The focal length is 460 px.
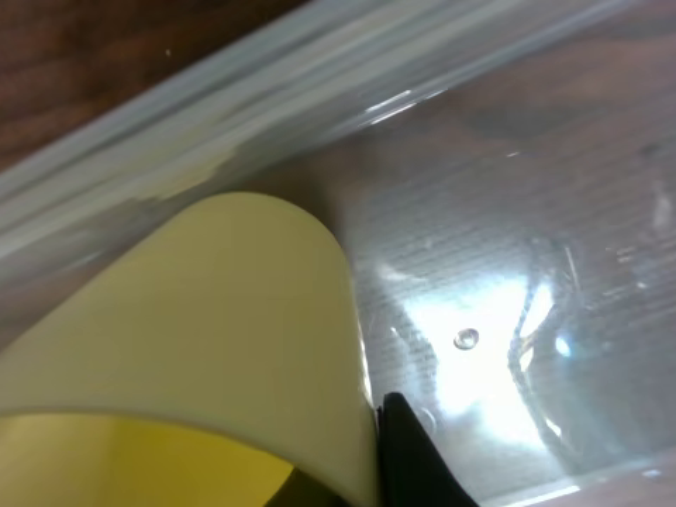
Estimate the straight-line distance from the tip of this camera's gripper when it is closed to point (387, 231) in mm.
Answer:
66

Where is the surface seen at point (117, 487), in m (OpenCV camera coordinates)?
(-0.049, 0.053, 0.104)

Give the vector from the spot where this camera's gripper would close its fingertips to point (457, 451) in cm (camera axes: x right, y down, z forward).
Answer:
(4.2, 4.2, 7.7)

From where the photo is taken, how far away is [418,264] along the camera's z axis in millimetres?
149

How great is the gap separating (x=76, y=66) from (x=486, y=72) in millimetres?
120

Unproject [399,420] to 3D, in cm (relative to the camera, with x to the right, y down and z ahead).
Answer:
(1.1, 2.9, 7.8)

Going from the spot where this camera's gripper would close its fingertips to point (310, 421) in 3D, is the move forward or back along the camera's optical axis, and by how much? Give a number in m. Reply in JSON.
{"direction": "back", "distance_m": 0.024}

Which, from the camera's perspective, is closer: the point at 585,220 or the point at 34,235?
the point at 585,220

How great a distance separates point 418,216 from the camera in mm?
143

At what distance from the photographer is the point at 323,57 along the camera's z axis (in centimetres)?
13.1

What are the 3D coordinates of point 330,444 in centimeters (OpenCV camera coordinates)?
(-0.1, 3.0, 7.1)

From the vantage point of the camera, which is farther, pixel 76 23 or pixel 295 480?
pixel 76 23

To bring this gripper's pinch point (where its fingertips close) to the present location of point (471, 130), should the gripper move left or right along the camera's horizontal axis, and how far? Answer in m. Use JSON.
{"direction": "right", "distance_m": 0.035}

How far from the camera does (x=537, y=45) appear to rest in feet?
0.408

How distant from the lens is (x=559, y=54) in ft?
0.409

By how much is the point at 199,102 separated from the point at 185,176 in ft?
0.077

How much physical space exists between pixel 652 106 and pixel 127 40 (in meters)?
0.153

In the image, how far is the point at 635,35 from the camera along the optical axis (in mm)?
121

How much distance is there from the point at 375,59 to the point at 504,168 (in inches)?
1.96

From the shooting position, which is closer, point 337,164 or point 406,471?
point 406,471

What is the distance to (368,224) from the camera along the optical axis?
14.6 centimetres

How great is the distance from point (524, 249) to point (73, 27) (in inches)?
5.94

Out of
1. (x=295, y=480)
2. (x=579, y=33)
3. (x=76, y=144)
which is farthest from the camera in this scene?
(x=76, y=144)

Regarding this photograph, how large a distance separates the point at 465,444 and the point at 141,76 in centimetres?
16.8

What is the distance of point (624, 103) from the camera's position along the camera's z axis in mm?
127

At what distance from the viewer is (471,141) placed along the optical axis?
134 mm

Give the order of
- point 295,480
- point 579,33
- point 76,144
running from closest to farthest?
point 295,480
point 579,33
point 76,144
